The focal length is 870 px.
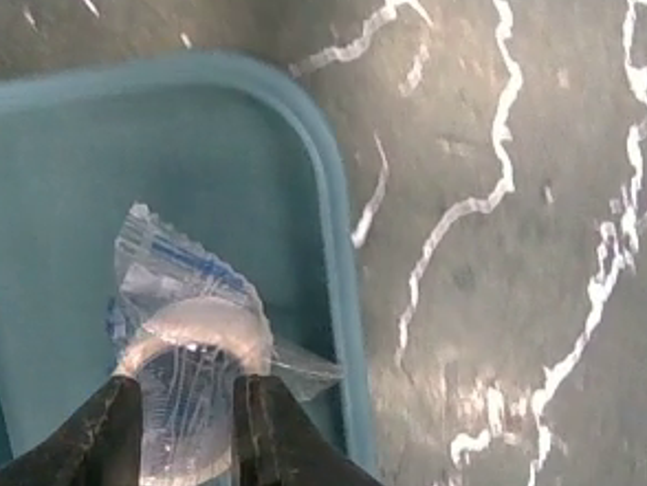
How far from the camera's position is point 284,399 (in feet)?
0.415

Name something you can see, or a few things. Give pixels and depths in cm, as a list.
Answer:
- wrapped tape roll [188, 335]: 15.1 cm

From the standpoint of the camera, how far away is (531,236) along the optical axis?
0.576ft

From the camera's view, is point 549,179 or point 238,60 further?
point 549,179

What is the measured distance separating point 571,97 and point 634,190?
22 millimetres

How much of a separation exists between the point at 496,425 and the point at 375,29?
0.085 meters

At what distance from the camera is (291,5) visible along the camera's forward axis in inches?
6.43

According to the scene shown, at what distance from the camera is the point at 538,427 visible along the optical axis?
0.186 metres

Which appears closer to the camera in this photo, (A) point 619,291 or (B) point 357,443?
(B) point 357,443

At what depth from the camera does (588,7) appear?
16.6 centimetres

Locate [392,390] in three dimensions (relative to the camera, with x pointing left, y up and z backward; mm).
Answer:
(-14, -31, -182)

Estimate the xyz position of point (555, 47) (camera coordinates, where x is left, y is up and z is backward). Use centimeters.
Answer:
(-4.2, 3.6, -16.7)

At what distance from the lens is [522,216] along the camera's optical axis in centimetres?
17.5

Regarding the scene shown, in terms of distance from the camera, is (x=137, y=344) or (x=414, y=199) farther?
(x=414, y=199)

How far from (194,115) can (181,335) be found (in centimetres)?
4.3

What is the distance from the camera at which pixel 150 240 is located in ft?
0.524

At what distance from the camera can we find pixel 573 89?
0.169m

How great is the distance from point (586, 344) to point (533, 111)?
0.049m
